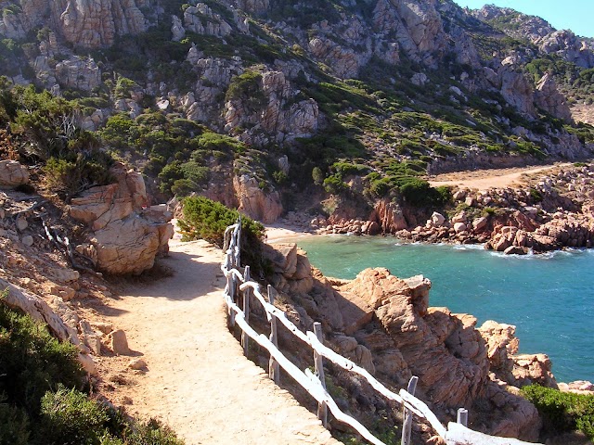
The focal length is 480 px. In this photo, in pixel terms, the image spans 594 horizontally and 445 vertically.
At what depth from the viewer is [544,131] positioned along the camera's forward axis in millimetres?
68875

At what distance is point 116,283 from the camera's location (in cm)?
1173

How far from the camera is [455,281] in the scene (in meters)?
27.1

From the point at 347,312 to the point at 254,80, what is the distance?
40128 mm

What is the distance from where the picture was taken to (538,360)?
16141mm

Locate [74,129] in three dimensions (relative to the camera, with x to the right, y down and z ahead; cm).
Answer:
(-618, -259, 1334)

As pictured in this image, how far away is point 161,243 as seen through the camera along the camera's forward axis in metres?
13.5

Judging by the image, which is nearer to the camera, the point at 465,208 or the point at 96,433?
the point at 96,433

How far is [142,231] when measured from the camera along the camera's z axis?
1260 centimetres

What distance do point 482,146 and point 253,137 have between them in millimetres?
26375

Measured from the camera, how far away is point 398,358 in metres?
12.2

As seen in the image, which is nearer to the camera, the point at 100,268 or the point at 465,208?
the point at 100,268

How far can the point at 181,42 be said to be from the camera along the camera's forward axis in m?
52.7

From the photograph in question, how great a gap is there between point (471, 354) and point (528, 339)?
7.57m

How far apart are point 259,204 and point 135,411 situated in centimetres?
3482

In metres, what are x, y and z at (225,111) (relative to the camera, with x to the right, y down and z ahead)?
(-7.19, -11.09, 47.97)

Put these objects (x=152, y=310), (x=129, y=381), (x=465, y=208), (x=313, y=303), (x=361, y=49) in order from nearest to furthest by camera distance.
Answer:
(x=129, y=381) → (x=152, y=310) → (x=313, y=303) → (x=465, y=208) → (x=361, y=49)

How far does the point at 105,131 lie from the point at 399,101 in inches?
1454

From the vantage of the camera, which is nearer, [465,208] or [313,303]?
[313,303]

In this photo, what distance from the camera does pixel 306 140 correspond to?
157 ft

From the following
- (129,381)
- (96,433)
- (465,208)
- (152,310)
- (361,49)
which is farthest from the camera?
(361,49)

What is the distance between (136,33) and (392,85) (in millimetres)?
34726

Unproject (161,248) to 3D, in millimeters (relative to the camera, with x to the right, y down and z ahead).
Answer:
(-3999, 778, 14109)
